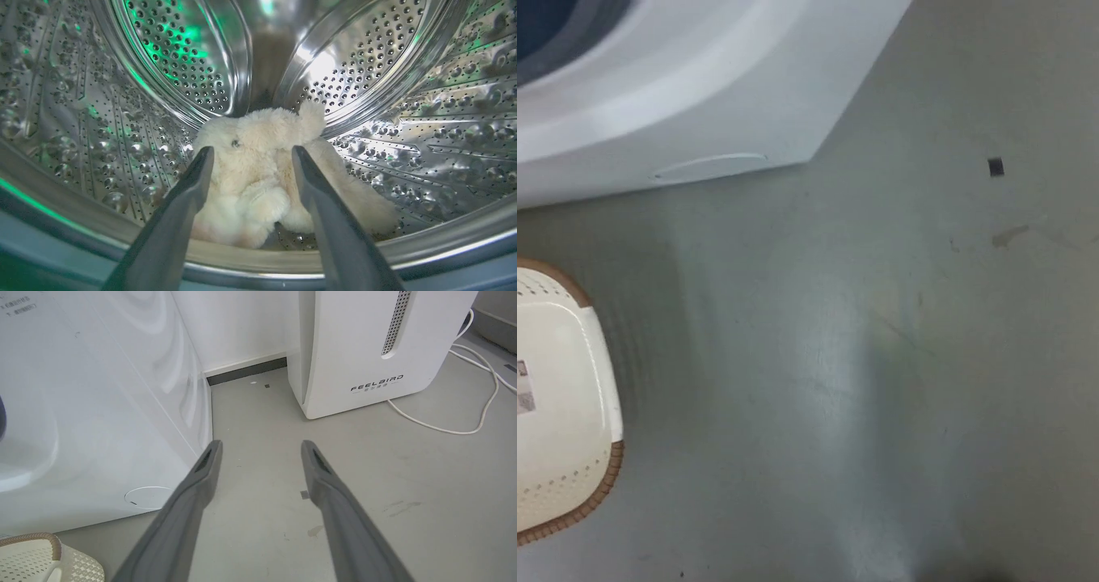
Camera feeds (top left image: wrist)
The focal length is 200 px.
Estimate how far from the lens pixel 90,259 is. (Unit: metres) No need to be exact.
About 0.10 metres.
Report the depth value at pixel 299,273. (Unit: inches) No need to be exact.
About 5 inches.
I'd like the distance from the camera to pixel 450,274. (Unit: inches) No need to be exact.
About 5 inches.
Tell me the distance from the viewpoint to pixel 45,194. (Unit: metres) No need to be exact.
About 0.10 metres.
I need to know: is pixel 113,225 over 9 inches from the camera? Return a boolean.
False
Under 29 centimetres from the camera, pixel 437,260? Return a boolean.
True
